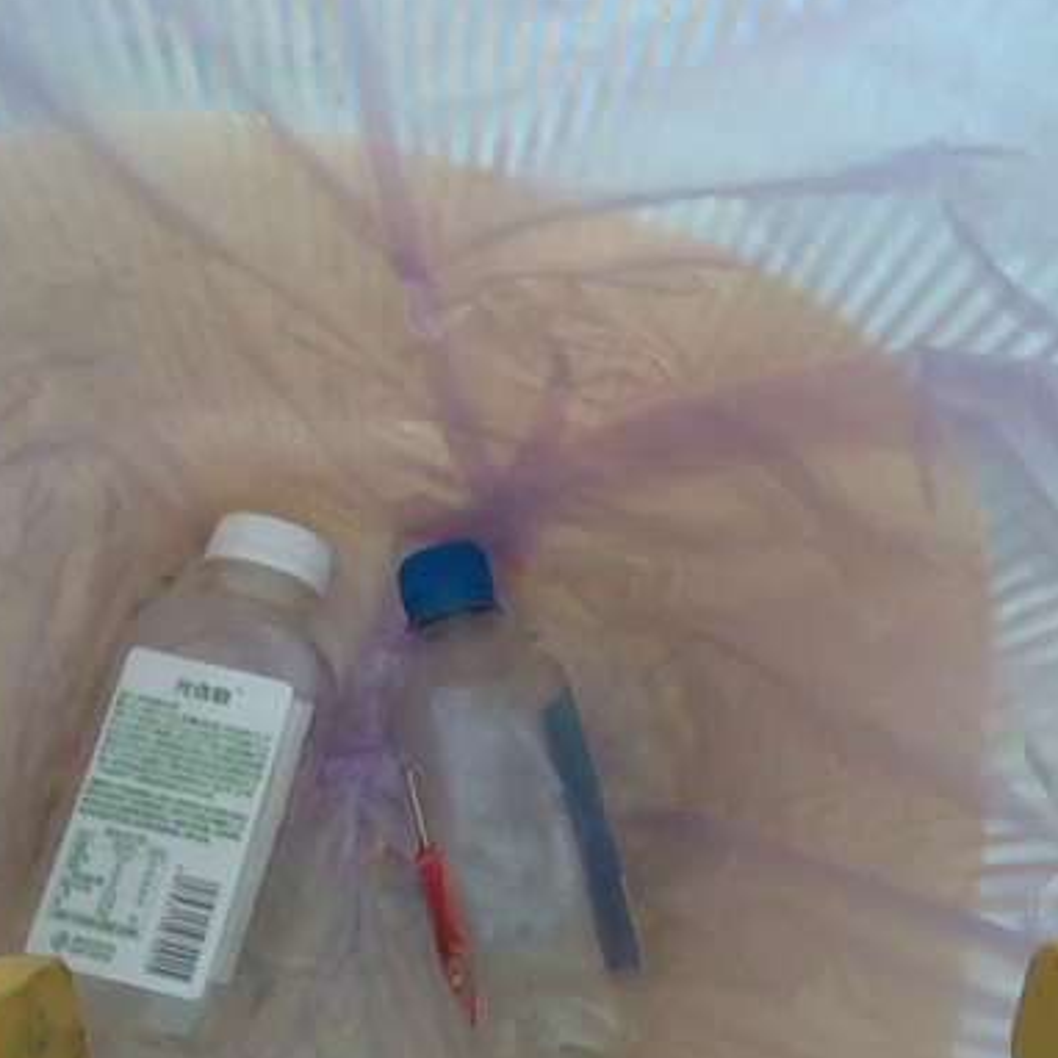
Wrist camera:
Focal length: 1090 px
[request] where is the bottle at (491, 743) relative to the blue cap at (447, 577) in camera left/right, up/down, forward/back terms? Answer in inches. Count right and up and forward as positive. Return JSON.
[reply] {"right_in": 0.6, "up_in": -2.1, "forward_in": -0.1}
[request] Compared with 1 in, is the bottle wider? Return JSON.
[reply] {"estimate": true}
